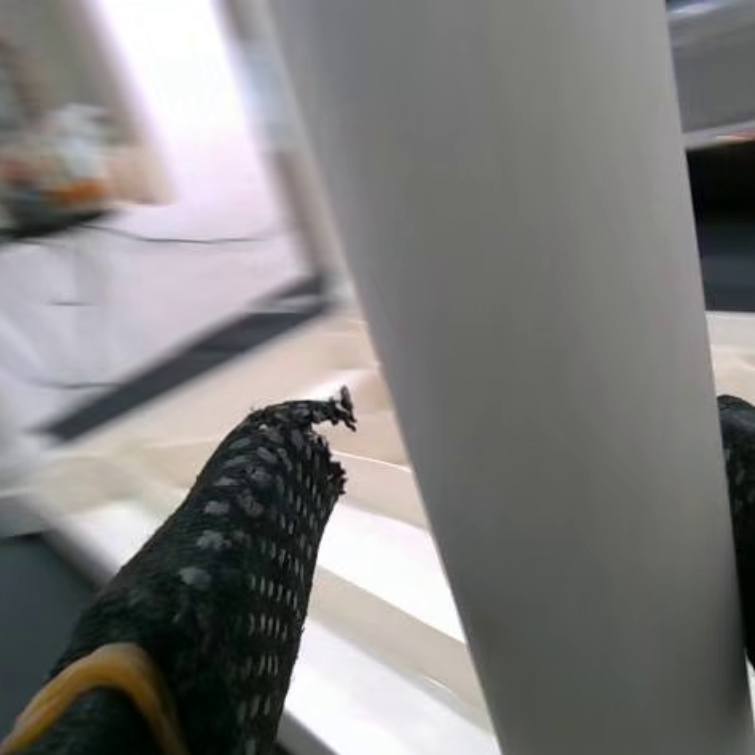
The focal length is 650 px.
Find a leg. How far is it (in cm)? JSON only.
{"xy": [527, 318], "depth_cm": 5.7}
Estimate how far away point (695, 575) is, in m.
0.067
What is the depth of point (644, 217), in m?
0.059
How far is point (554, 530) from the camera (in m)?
0.063
